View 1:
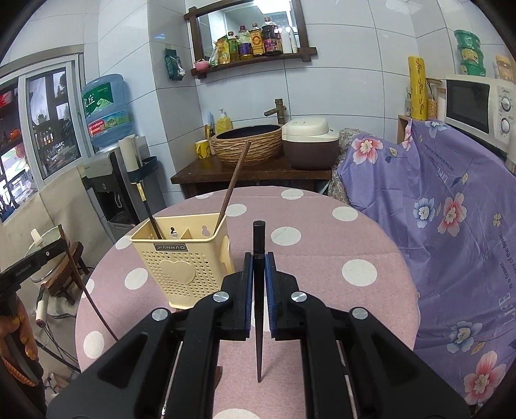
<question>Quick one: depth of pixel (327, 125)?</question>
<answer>71.7 cm</answer>
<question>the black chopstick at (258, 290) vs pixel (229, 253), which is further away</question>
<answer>Pixel (229, 253)</answer>
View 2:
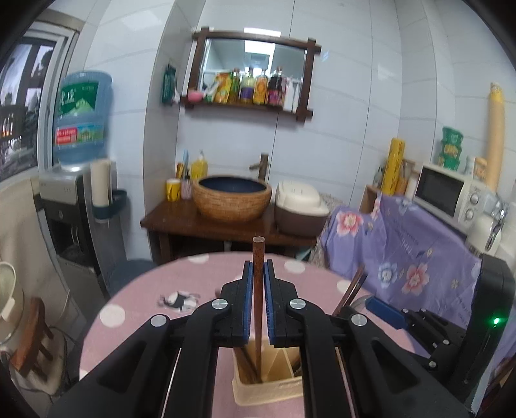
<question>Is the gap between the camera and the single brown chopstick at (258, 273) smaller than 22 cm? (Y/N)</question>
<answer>Y</answer>
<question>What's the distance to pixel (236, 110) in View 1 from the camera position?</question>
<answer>115.2 cm</answer>
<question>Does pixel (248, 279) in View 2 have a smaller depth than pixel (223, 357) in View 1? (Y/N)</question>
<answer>Y</answer>
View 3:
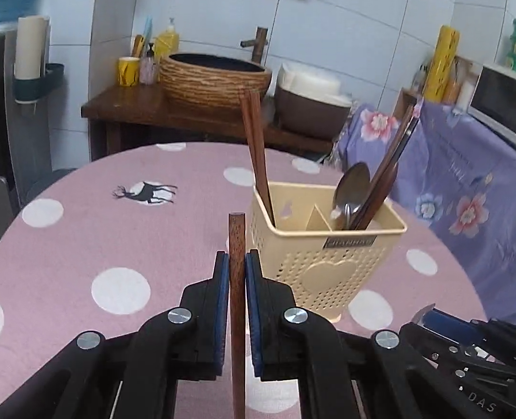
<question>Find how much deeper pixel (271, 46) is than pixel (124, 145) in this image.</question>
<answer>24.2 cm</answer>
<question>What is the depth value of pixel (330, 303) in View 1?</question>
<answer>28.9 cm</answer>
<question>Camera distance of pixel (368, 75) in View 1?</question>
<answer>82.7 cm</answer>
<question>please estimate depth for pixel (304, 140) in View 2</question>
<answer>111.4 cm</answer>
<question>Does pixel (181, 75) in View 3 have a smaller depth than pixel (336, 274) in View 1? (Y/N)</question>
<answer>N</answer>
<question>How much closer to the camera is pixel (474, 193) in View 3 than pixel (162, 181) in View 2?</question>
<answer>20.6 cm</answer>
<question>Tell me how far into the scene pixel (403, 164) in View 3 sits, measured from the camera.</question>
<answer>89.6 cm</answer>
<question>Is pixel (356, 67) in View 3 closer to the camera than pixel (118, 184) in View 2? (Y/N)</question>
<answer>N</answer>
